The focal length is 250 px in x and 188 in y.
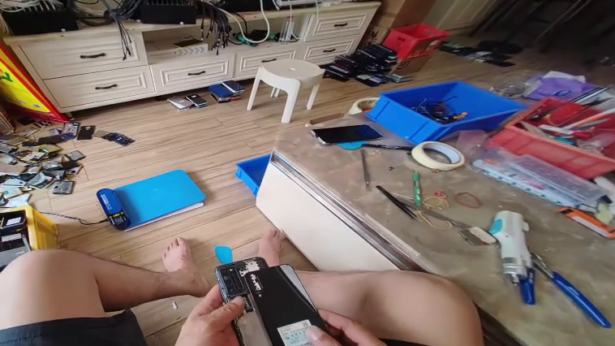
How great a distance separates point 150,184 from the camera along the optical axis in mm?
833

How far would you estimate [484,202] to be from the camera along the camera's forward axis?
26.27 inches

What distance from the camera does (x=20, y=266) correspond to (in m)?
0.231

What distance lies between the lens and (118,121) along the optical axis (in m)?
1.114

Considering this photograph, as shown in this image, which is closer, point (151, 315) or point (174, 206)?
point (151, 315)

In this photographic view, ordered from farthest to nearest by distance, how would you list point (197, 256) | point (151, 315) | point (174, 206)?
point (174, 206)
point (197, 256)
point (151, 315)

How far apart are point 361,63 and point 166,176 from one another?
176.4cm

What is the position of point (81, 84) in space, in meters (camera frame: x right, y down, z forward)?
(-1.035, -0.571, 0.940)

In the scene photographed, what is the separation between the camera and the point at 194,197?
2.765ft

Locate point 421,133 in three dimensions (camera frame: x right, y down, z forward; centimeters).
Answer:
(24.8, -12.1, 74.9)

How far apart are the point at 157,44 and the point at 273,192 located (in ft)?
4.098

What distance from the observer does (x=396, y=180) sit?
2.119 ft

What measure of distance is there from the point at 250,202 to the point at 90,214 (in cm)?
59.9

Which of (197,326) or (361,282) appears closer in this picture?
(197,326)

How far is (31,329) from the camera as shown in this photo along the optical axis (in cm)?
19.1

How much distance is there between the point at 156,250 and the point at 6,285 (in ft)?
1.625

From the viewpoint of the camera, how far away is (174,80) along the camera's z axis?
124.6 cm

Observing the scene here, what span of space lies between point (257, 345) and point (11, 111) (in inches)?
72.54

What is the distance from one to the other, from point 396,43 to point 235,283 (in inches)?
88.21

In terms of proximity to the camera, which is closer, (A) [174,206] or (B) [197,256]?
(B) [197,256]

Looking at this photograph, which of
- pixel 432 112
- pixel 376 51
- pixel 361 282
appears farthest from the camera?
pixel 376 51

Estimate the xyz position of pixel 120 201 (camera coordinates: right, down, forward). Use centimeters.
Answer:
(-64.2, 13.2, 73.2)

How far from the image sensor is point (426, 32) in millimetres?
2356
